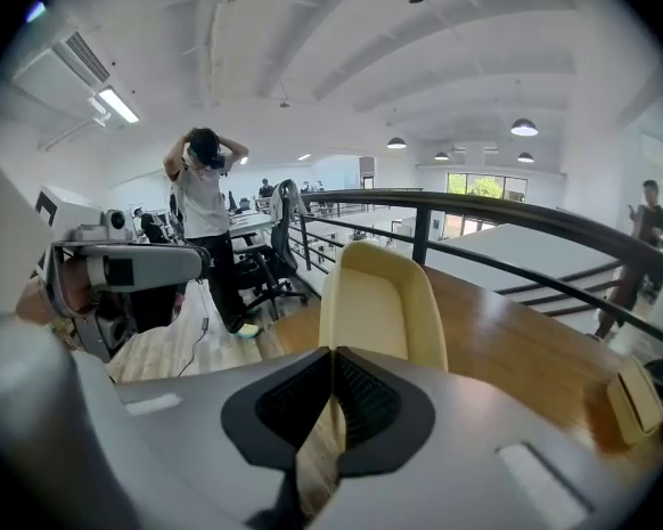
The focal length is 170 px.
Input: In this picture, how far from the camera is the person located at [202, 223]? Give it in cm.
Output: Approximately 100.9 centimetres
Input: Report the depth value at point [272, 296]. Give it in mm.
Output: Approximately 1593 millimetres
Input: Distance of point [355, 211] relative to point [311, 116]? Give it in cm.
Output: Approximately 280.8 centimetres
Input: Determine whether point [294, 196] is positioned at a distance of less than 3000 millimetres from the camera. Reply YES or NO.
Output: YES
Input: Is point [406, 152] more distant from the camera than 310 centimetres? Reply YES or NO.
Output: YES
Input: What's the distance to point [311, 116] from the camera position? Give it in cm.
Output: Approximately 358.4 centimetres
